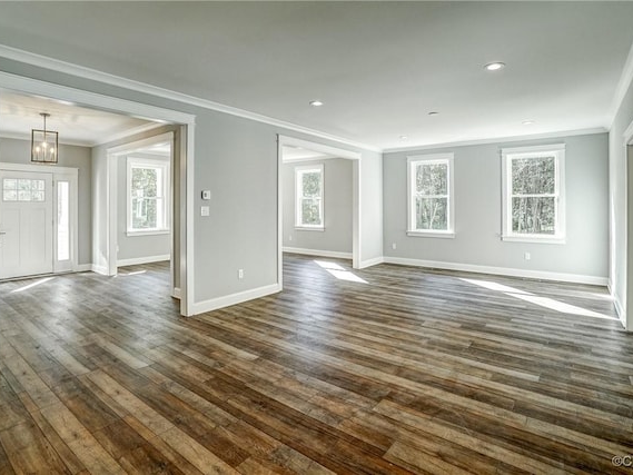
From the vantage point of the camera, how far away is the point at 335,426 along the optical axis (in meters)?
2.14

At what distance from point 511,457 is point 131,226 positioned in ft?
27.7

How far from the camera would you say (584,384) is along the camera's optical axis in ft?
8.47

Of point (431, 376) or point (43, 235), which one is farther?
point (43, 235)

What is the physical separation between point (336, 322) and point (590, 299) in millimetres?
3735

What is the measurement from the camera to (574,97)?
4.16 meters

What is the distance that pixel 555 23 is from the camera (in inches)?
98.2

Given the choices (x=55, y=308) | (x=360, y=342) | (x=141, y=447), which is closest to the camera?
(x=141, y=447)

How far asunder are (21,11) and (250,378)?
301 cm

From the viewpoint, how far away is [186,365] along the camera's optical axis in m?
3.03

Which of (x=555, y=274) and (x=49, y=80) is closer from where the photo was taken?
(x=49, y=80)

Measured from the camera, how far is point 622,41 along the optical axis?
8.96ft

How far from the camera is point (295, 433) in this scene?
6.84ft

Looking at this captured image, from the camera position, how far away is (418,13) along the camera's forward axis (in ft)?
7.73

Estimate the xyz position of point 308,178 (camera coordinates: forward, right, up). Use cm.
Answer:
(999, -21, 166)

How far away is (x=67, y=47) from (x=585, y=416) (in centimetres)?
464

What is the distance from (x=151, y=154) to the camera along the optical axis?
334 inches

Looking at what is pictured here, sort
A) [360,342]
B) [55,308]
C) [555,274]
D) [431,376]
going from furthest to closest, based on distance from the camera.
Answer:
[555,274] → [55,308] → [360,342] → [431,376]

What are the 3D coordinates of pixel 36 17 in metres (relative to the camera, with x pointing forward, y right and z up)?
(2.49, -1.92, 1.51)

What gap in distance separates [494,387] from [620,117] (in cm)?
389

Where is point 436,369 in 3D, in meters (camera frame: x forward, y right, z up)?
(2.87, 0.99, -1.08)

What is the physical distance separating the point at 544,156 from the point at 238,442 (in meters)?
6.79

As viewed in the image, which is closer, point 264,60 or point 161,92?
point 264,60
